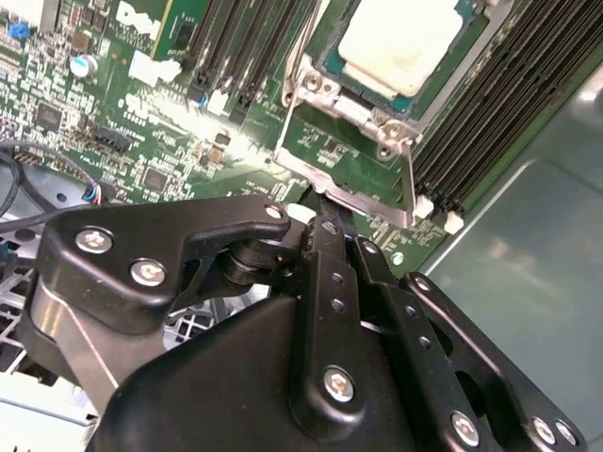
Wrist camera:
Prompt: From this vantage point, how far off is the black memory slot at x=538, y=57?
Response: It's about 0.170m away.

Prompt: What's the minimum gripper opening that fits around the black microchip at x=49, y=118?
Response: Close to 0.012m.

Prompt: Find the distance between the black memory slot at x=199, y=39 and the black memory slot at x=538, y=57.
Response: I'd say 0.154m.

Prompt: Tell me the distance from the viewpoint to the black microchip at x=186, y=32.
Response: Close to 0.151m.

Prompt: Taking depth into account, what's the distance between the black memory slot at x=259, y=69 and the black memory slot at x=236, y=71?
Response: Best guess: 0.011m.

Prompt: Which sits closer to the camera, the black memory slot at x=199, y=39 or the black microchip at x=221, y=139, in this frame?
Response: The black memory slot is closer to the camera.

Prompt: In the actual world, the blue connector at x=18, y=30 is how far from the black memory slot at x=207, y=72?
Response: Roughly 0.083m.

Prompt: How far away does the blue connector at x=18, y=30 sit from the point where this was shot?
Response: It's 0.160m away.

